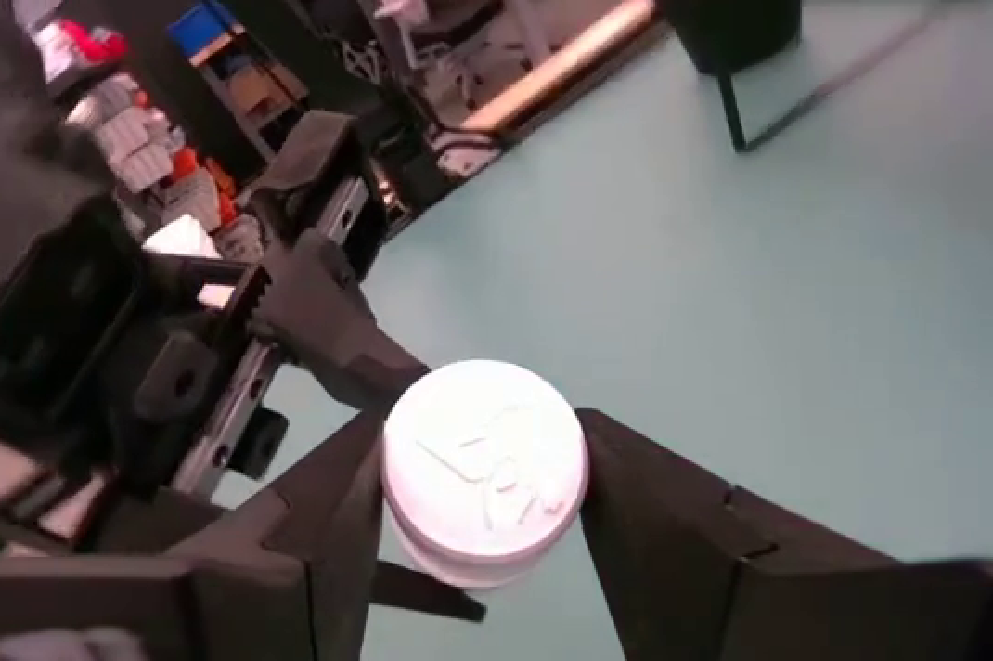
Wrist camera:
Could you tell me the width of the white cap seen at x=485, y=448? approx. 3.0 cm
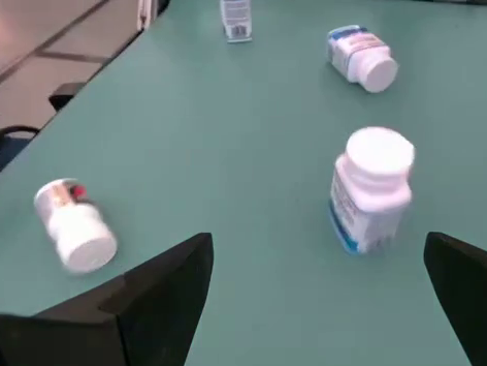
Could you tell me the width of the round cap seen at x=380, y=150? approx. 3.8 cm
